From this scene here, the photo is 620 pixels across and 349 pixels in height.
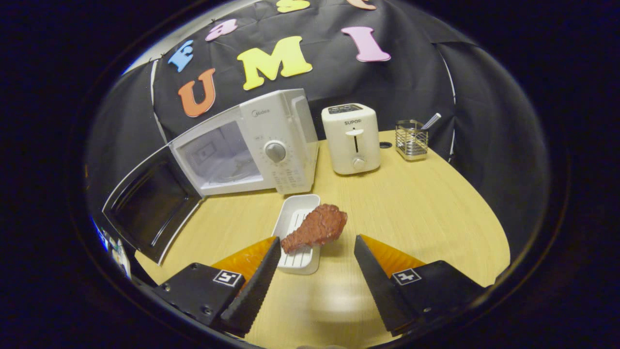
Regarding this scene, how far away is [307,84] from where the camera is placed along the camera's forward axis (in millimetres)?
592

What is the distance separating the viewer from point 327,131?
0.329 m

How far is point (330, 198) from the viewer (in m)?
0.327

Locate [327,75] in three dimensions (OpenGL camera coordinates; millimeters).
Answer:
(71, 531, -556)

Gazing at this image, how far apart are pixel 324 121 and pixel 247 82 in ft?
2.019

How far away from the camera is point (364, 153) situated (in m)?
0.332

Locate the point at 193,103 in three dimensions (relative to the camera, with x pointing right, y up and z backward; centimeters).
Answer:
(-74.6, 53.1, -62.8)

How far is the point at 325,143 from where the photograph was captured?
58.8cm

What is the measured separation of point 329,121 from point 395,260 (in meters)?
0.304

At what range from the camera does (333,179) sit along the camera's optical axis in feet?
1.252

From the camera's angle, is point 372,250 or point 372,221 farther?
point 372,221

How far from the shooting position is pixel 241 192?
1.410 ft

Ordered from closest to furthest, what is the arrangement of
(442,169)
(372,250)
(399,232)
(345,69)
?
(372,250)
(399,232)
(442,169)
(345,69)

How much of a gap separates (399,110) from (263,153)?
68.4 centimetres

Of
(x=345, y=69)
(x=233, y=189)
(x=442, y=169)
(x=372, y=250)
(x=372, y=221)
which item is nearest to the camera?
(x=372, y=250)

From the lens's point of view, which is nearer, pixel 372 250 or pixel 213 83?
pixel 372 250

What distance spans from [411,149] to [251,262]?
436 mm

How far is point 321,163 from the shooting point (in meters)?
0.463

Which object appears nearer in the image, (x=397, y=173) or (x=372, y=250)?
(x=372, y=250)

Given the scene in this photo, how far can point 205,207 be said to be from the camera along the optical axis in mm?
406

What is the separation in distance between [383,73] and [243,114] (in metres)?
0.673

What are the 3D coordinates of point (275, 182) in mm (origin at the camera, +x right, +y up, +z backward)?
(-81, -9, -332)

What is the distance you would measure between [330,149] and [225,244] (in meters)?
0.345
